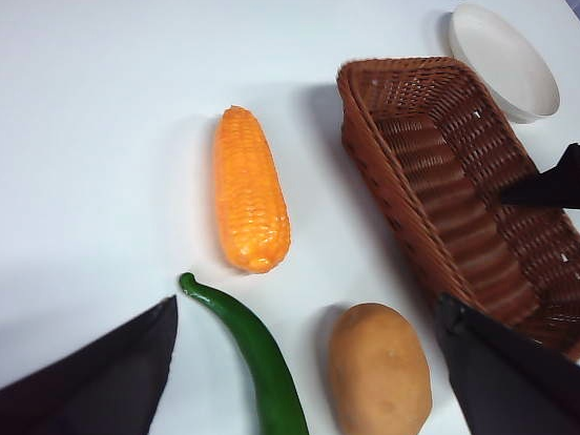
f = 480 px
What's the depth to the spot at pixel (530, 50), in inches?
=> Roughly 28.5 inches
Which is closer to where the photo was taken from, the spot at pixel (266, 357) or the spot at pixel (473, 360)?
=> The spot at pixel (473, 360)
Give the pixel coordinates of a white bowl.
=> (504, 62)
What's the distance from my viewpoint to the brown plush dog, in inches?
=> Brown plush dog not found
